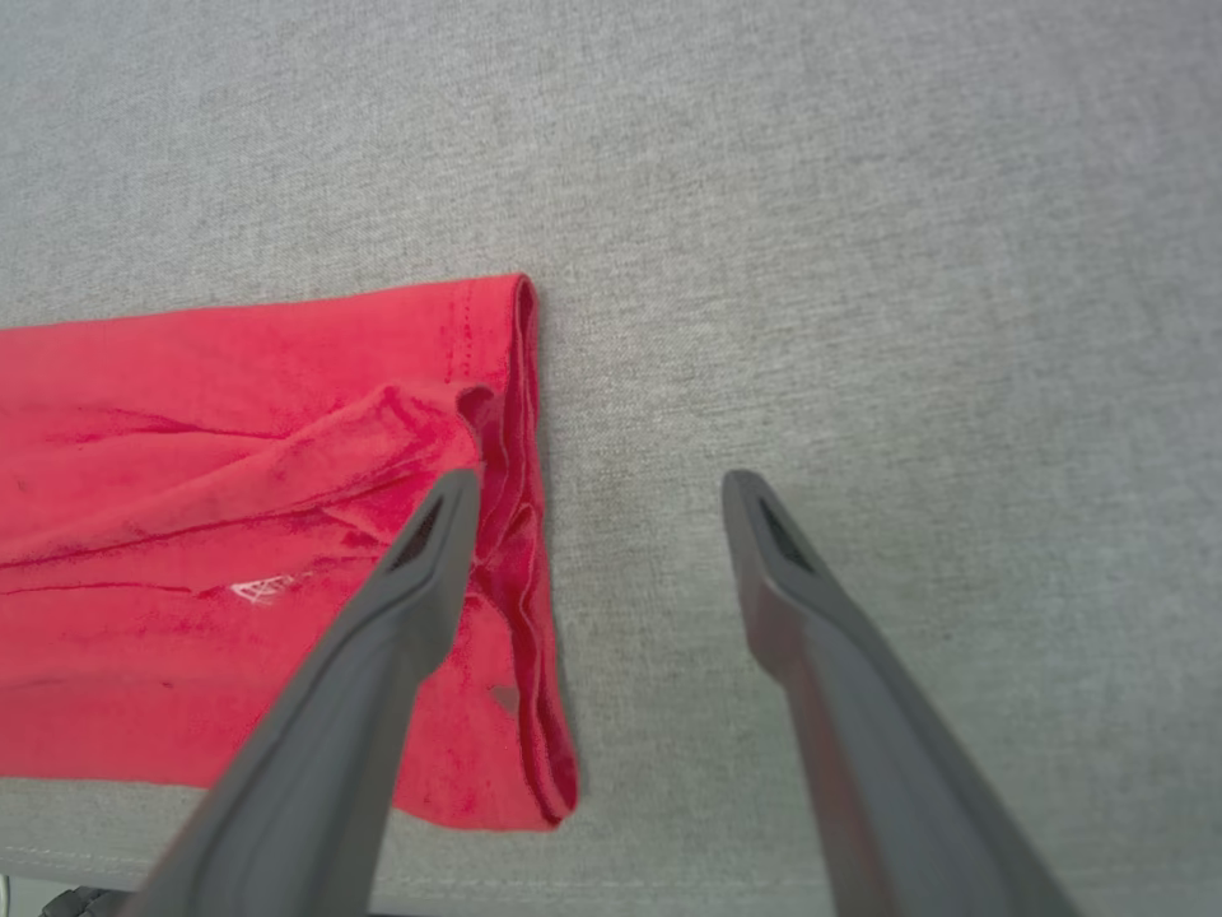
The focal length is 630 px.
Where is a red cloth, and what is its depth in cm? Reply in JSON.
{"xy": [101, 501], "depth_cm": 18.0}
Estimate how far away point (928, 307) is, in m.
0.141
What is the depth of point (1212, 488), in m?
0.124
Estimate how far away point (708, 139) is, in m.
0.160
